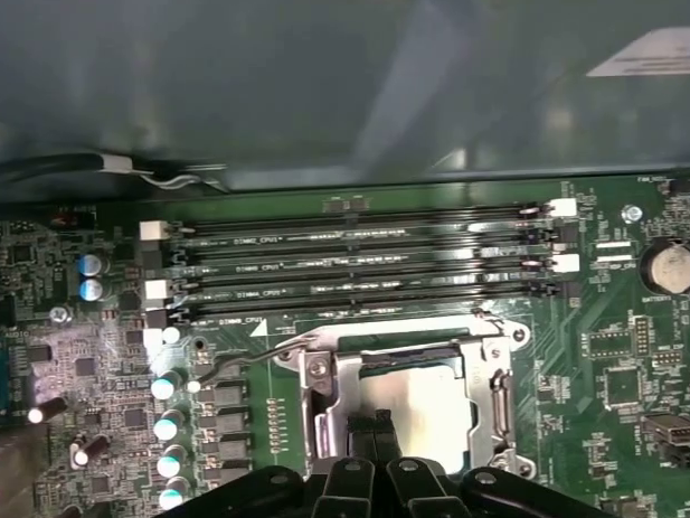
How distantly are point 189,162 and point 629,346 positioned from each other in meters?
0.187

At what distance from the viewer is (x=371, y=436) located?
141 millimetres

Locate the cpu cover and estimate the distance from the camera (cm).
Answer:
(501, 403), 17.4 cm

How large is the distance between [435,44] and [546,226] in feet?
0.403

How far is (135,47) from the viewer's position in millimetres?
66

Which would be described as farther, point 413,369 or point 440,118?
point 413,369

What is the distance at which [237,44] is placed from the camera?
67 millimetres

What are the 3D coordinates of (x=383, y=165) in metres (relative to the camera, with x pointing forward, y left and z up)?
(0.146, -0.013, 0.031)

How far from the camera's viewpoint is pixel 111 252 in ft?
0.544

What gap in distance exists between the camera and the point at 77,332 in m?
0.165

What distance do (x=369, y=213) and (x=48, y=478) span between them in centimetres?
15.7

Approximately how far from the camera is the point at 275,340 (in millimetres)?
172

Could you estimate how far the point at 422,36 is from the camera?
6.4 centimetres

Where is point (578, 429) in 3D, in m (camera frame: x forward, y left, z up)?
(0.183, -0.097, -0.071)

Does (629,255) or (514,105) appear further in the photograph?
(629,255)

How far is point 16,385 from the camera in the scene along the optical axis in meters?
0.163

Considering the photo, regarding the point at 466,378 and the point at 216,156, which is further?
the point at 466,378

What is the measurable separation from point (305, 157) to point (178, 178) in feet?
0.143
